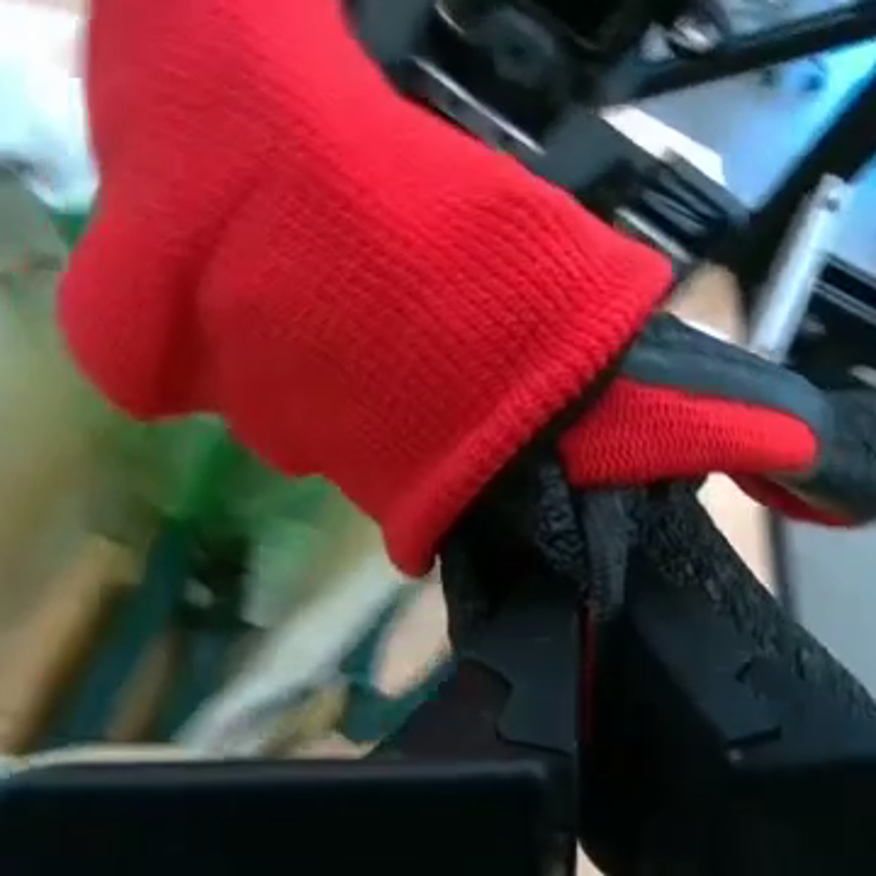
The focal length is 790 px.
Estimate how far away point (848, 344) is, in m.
0.693
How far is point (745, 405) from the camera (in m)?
0.099
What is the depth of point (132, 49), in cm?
9.6
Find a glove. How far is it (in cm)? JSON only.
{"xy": [341, 288], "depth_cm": 9.2}
